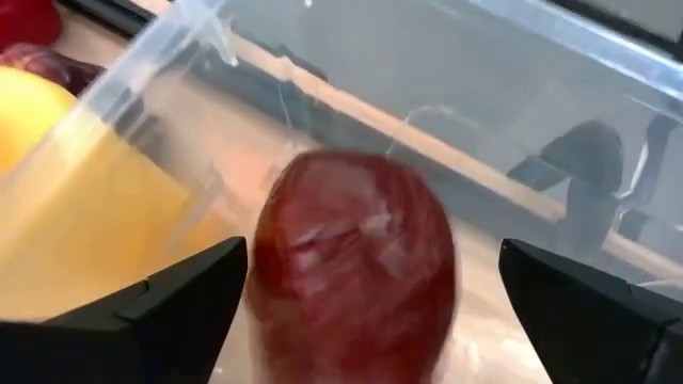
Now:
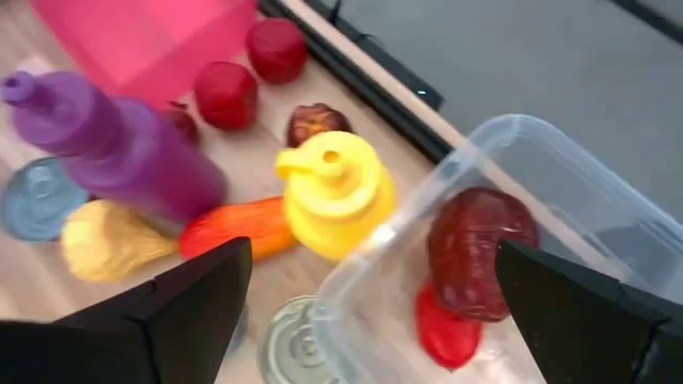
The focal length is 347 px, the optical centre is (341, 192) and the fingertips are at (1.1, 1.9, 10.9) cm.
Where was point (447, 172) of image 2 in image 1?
[158, 41]
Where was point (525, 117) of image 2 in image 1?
out of view
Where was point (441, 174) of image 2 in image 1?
[146, 46]
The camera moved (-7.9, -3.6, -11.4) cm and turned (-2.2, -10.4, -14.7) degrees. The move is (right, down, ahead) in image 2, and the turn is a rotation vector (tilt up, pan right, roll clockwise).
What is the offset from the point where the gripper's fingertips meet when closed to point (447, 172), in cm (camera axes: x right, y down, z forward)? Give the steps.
Match in image 1: (158, 41)
Lens distortion: small
Corrected for the turn = (158, 41) rotated by (2.2, 10.4, 14.7) degrees = (272, 3)
Disparity in x = 272 - 447 = -175 px
Pixels from centre = 272 - 341 = -69 px
Depth = (focal length * move right - pixels from centre * move ahead) / disparity = (347 * (-7.9) - (-69) * (-11.4)) / (-175) = (-2741.3 - 786.6) / (-175) = -3527.9 / (-175) = 20.2 cm
Right of the camera = (x - centre x) * depth / focal length = (447 - 341) * 20.2 / 347 = 6.2 cm
Down from the camera = (y - centre y) * depth / focal length = (172 - 192) * 20.2 / 347 = -1.2 cm
Offset = (right, down, depth) - fingertips = (6.2, -1.2, 20.2) - (1.1, 1.9, 10.9) = (5.1, -3.1, 9.3) cm
If I closed now, would that point be between the fingertips? no
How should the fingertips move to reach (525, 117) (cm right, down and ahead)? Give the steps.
Match in image 1: out of view, so can't triangulate
Estimated depth: about 20.9 cm
Right of the camera = (x - centre x) * depth / focal length = (525 - 341) * 20.9 / 347 = 11.1 cm
Down from the camera = (y - centre y) * depth / focal length = (117 - 192) * 20.9 / 347 = -4.5 cm
Offset = (right, down, depth) - fingertips = (11.1, -4.5, 20.9) - (1.1, 1.9, 10.9) = (10.0, -6.4, 10.0) cm
If I closed now, would that point be between the fingertips? no
